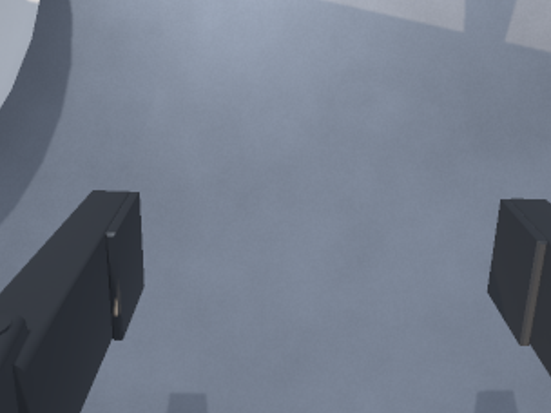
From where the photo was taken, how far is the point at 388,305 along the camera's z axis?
180 millimetres

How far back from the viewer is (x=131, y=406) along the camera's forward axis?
184 millimetres

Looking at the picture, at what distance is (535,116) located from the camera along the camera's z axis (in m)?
0.175

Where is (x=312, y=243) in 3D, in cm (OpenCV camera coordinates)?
(1.1, 1.1, 17.9)

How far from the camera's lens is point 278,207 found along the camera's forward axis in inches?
7.05

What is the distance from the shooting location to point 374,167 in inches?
6.99

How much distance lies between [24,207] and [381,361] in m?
0.117

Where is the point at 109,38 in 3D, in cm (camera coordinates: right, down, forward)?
(-5.2, -5.2, 17.7)

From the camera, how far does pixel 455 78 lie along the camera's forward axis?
17.5 cm

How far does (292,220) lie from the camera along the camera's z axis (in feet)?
0.588

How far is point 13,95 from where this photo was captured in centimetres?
17.9

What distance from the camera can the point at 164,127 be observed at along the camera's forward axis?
0.178m

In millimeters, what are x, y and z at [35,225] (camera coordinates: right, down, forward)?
(-73, 5, 181)
